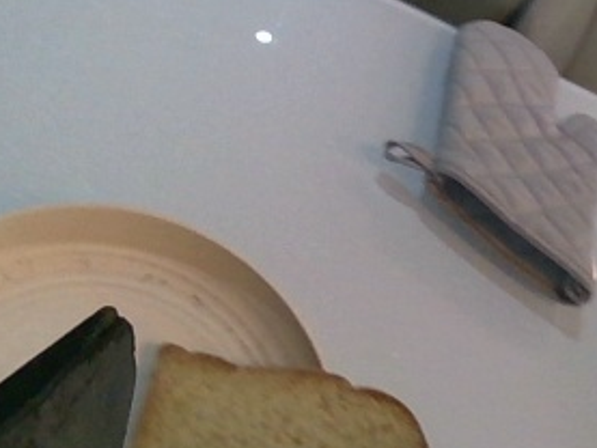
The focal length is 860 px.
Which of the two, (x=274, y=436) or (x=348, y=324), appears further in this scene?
(x=348, y=324)

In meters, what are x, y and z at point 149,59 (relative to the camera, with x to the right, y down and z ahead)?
(-0.100, -0.113, 0.594)

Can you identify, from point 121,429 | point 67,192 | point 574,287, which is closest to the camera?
point 121,429

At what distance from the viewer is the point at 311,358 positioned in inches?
17.76

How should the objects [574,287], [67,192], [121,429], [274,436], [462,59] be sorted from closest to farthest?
[121,429]
[274,436]
[67,192]
[574,287]
[462,59]

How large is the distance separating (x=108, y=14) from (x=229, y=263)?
9.35 inches

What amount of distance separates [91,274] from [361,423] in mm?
157

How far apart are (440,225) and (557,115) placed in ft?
0.79

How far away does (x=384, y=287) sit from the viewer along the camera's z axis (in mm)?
540

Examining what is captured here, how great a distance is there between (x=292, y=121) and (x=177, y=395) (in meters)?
0.25

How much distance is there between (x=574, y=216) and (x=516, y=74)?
0.512 feet

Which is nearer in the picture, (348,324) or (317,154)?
(348,324)

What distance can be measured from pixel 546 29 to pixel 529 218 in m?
0.33

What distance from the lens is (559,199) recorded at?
620 mm

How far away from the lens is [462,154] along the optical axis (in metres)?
0.60

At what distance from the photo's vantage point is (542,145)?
65.8 centimetres

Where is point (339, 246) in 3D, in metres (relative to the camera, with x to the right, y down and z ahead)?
(0.027, 0.014, 0.547)

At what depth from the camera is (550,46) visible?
0.85 metres

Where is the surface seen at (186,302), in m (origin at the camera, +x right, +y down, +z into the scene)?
(-0.058, 0.041, 0.468)

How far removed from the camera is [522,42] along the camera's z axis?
758 millimetres

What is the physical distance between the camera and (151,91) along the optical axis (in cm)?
57.5

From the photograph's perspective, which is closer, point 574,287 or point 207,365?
point 207,365

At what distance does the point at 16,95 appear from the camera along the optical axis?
0.53m
